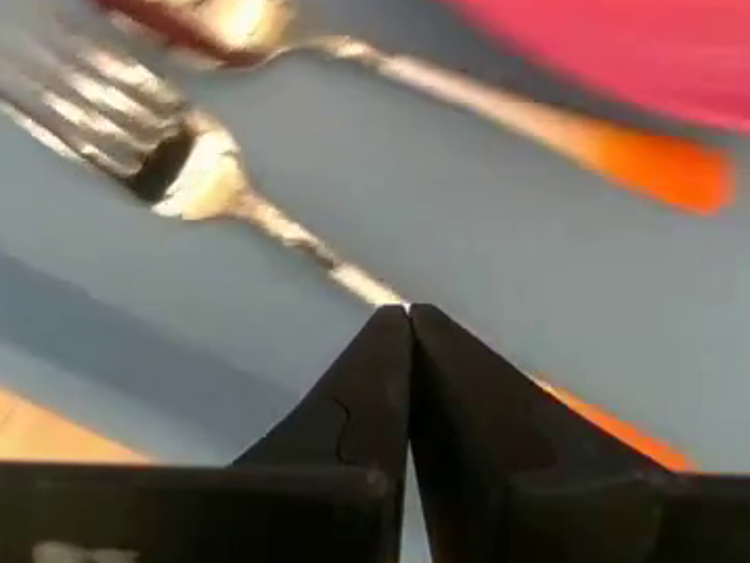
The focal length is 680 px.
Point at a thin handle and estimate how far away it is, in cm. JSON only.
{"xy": [675, 170], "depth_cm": 17.6}
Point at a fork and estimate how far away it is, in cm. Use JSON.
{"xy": [93, 105], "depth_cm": 15.8}
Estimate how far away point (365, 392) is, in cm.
7.3
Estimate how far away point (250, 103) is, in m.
0.163
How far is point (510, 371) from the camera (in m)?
0.079
